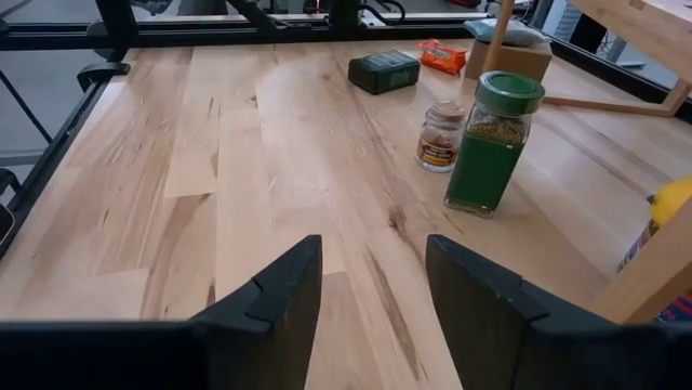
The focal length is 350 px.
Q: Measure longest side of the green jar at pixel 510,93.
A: 0.110 m
